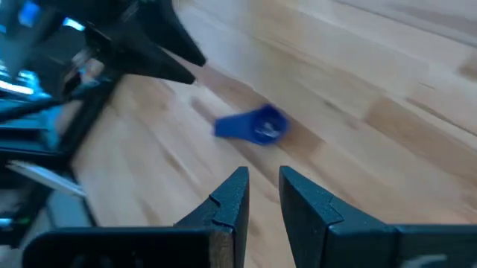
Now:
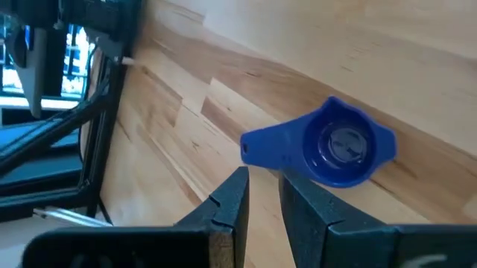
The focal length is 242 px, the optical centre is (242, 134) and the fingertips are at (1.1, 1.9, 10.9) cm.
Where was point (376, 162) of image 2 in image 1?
[280, 136]
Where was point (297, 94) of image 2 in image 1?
[250, 100]
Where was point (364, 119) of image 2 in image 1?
[280, 116]
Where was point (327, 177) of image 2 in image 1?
[257, 140]
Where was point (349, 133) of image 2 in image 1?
[272, 123]
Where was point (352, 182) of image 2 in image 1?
[266, 142]
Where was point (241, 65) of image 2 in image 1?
[222, 80]
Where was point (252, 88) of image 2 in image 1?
[226, 95]
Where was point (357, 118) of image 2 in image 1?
[276, 115]
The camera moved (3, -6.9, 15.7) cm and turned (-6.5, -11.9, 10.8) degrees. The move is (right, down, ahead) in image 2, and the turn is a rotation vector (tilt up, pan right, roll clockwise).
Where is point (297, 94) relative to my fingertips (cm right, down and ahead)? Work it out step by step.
In image 1: (250, 100)
Lens distortion: small
With the camera's turn undone = (250, 100) rotated by (6.5, 11.9, -10.8) degrees = (292, 64)
Disparity in y = 64 - 94 = -30 px
Pixels from centre = 64 - 134 = -70 px
Depth = (focal length * move down - pixels from centre * move ahead) / disparity = (242 * (-6.9) - (-70) * 15.7) / (-30) = (-1669.8 - (-1099)) / (-30) = -570.8 / (-30) = 19.0 cm
Right of the camera = (x - centre x) * depth / focal length = (297 - 242) * 19.0 / 242 = 4.3 cm
Down from the camera = (y - centre y) * depth / focal length = (94 - 134) * 19.0 / 242 = -3.1 cm
From the fingertips = (right, down, depth) - fingertips = (4.3, -3.1, 19.0) - (1.1, 1.9, 10.9) = (3.2, -5.0, 8.1) cm
Would the fingertips close on that exact spot? no
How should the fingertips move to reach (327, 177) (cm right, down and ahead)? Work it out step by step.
In image 1: (257, 140)
Lens distortion: small
With the camera's turn undone = (257, 140) rotated by (6.5, 11.9, -10.8) degrees = (307, 104)
Disparity in y = 104 - 177 = -73 px
Pixels from centre = 104 - 134 = -30 px
Depth = (focal length * move down - pixels from centre * move ahead) / disparity = (242 * (-6.9) - (-30) * 15.7) / (-73) = (-1669.8 - (-471)) / (-73) = -1198.8 / (-73) = 16.4 cm
Right of the camera = (x - centre x) * depth / focal length = (327 - 242) * 16.4 / 242 = 5.8 cm
Down from the camera = (y - centre y) * depth / focal length = (177 - 134) * 16.4 / 242 = 2.9 cm
From the fingertips = (right, down, depth) - fingertips = (5.8, 2.9, 16.4) - (1.1, 1.9, 10.9) = (4.7, 1.0, 5.5) cm
Would the fingertips close on that exact spot? no
